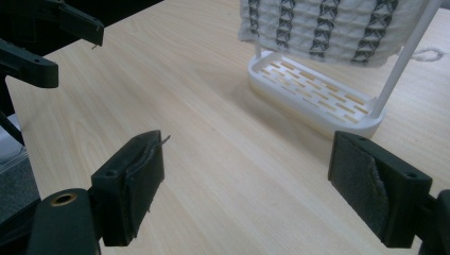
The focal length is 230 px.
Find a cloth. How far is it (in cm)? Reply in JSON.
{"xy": [350, 32], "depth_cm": 17.4}
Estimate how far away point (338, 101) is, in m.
0.254
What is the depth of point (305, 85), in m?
0.276
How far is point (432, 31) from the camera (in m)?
0.328
